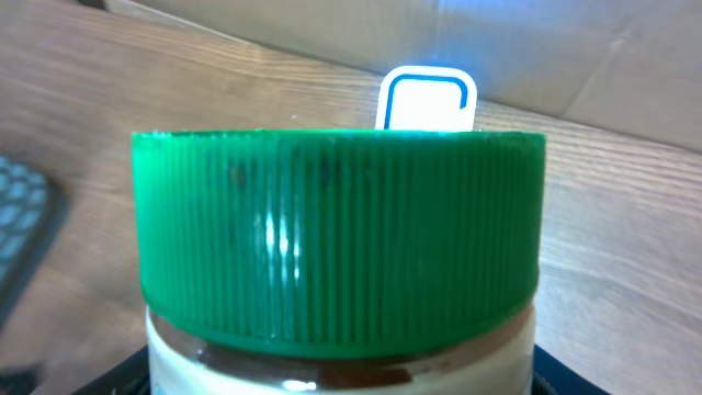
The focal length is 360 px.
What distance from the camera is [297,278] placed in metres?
0.051

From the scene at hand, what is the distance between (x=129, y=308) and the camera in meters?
0.413

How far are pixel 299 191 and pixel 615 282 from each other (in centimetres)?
38.8

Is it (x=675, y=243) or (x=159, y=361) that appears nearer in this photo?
(x=159, y=361)

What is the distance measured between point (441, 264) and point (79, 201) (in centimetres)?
56.3

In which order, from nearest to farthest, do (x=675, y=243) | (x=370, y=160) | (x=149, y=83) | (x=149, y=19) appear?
(x=370, y=160) < (x=675, y=243) < (x=149, y=83) < (x=149, y=19)

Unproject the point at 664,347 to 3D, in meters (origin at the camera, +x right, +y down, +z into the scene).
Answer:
(0.276, 0.132, 0.307)

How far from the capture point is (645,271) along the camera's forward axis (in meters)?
0.327

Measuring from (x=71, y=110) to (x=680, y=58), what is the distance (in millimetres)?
717

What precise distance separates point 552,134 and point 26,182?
0.591 meters

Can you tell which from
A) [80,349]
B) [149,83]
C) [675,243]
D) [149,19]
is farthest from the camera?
[149,19]

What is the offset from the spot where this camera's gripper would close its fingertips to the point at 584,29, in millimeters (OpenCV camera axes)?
(188, -167, 185)

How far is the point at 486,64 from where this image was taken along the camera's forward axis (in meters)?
0.359

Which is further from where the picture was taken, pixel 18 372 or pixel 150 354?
pixel 18 372

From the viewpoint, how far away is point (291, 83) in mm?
467

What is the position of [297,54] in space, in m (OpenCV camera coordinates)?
(-0.067, -0.192, 0.480)

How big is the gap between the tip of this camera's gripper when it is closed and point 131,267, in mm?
429

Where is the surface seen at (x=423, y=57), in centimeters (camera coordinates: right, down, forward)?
(8.3, -15.2, 38.8)

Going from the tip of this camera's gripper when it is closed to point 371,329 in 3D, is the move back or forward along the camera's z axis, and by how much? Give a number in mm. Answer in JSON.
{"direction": "back", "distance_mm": 43}

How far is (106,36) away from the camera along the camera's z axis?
22.20 inches

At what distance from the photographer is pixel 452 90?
1.064ft

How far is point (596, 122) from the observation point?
0.369 metres

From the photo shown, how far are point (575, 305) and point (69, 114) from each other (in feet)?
2.283

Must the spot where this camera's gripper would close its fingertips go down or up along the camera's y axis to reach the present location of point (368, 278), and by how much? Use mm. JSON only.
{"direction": "up", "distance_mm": 23}

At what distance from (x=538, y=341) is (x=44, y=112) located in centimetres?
72.3

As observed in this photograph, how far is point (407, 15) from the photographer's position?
34.4cm

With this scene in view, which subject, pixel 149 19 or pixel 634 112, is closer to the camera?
pixel 634 112
